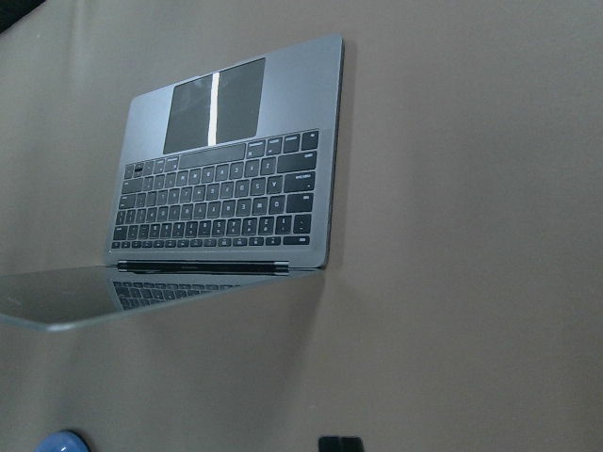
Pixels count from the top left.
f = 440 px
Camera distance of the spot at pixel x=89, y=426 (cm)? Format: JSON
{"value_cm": 48.5}

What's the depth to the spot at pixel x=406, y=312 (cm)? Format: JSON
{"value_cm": 30.7}

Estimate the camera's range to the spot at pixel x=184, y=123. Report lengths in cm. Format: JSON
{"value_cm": 50.0}

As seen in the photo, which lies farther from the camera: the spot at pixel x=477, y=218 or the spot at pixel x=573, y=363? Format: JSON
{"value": "spot at pixel x=477, y=218"}

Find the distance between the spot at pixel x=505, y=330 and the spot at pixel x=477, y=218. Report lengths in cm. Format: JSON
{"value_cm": 7.4}

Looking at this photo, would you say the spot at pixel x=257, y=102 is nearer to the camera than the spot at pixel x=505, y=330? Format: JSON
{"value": false}

